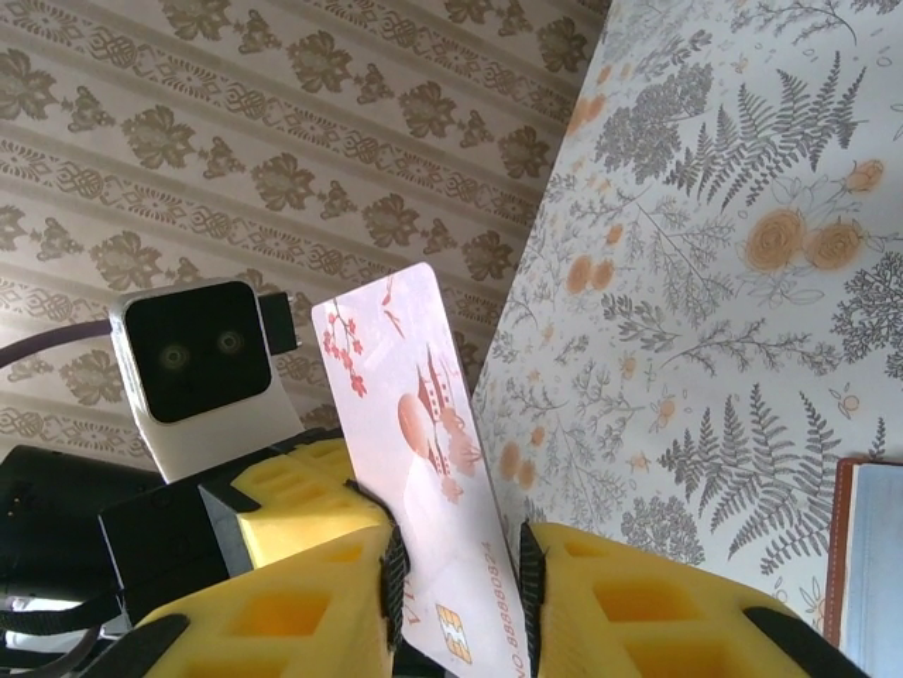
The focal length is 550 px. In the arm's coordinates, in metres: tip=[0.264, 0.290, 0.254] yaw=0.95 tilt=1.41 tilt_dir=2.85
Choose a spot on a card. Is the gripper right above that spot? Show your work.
Card: at (425, 452)
Spot straight below the gripper: (507, 557)
Error right in the image ≈ -0.003 m
Error up in the image ≈ 0.019 m
Image right, in the arm's axes = (cos(yaw), sin(yaw)) = (cos(0.95), sin(0.95)) = (0.582, 0.813)
Image up, in the arm's axes = (-sin(yaw), cos(yaw)) = (-0.813, 0.582)
Move = error right × image right + error up × image up = -0.003 × (0.582, 0.813) + 0.019 × (-0.813, 0.582) = (-0.017, 0.009) m
Goal = tip + move = (0.264, 0.290) + (-0.017, 0.009) = (0.247, 0.299) m
Distance to move = √((-0.017)² + 0.009²) = 0.019 m
Lined up (within 0.02 m)? 0.019 < 0.02, so yes
